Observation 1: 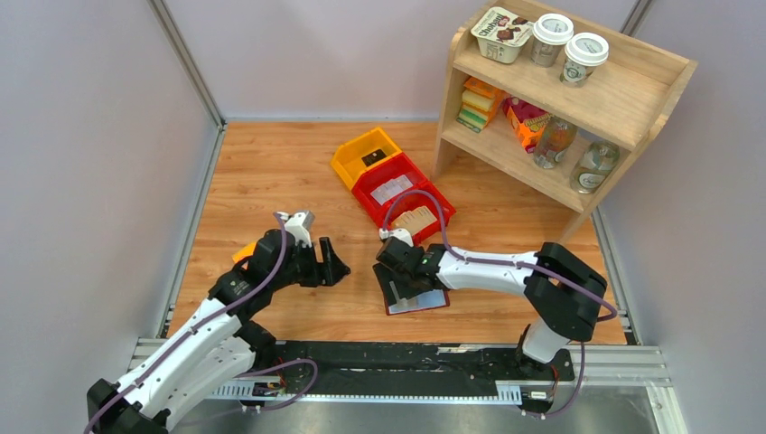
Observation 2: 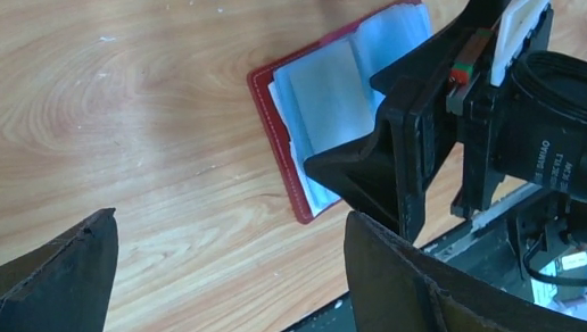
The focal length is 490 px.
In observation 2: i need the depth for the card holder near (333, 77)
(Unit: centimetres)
31.8
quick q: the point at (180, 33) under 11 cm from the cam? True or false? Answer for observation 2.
False
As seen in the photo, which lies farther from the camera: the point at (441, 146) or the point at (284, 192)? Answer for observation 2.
point at (284, 192)
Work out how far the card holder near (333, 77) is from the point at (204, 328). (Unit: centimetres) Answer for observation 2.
17.3
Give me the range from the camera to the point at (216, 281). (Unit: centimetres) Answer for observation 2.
28.5
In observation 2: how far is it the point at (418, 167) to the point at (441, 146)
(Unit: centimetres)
2.3
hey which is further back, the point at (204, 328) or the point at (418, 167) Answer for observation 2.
point at (204, 328)
